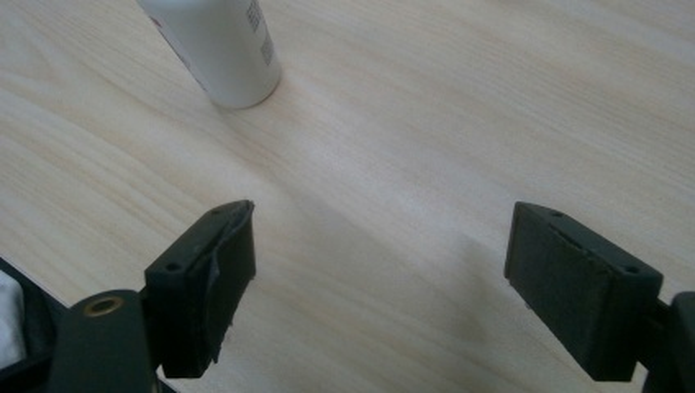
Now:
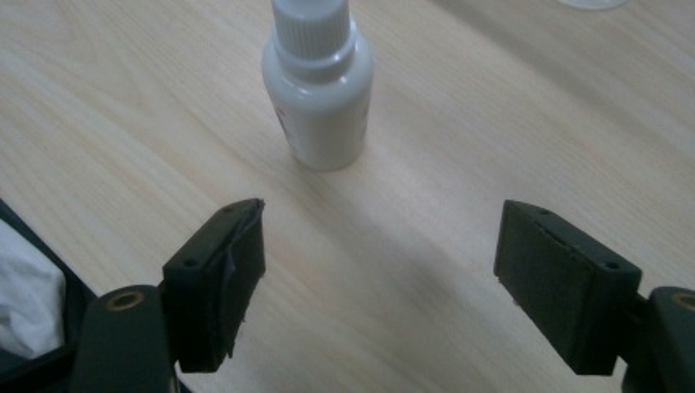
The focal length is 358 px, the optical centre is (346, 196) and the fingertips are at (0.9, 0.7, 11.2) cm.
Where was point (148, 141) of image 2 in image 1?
[62, 112]
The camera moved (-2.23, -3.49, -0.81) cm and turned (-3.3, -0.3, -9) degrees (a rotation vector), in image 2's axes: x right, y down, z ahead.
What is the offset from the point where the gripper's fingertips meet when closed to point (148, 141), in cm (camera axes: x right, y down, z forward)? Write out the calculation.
Same point in image 1: (62, 112)
Lens distortion: small
With the camera's turn undone = (62, 112) rotated by (3.3, 0.3, 9) degrees = (78, 46)
Shift in y = 46 - 141 = -95 px
Pixels from centre = 46 - 196 = -150 px
Depth = (focal length · move down - pixels from centre · move ahead) / shift = (358 · (-3.49) - (-150) · (-0.81)) / (-95) = (-1249.42 - 121.5) / (-95) = -1370.92 / (-95) = 14.4 cm
Right of the camera = (x - centre x) · depth / focal length = (148 - 346) · 14.4 / 358 = -8.0 cm
Down from the camera = (y - centre y) · depth / focal length = (141 - 196) · 14.4 / 358 = -2.2 cm
From the fingertips = (right, down, depth) - fingertips = (-8.0, -2.2, 14.4) - (0.9, 0.7, 11.2) = (-8.9, -2.9, 3.2) cm
Between the fingers? no
